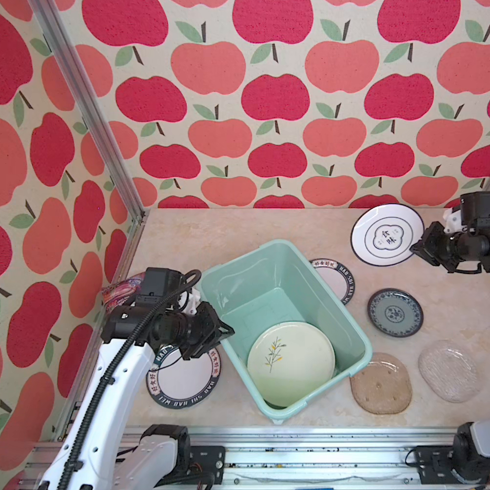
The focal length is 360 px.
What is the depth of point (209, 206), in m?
1.263
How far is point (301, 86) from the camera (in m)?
0.954
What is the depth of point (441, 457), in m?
0.760
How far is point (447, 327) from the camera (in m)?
0.966
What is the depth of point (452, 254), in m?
0.696
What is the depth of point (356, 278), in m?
1.070
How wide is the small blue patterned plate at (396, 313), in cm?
15.1
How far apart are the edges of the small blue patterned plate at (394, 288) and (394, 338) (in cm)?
14.3
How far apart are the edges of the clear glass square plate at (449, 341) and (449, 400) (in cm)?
14.6
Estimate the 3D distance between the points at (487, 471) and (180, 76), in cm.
112.5
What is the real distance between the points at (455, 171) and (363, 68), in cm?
46.9
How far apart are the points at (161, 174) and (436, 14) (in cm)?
87.1
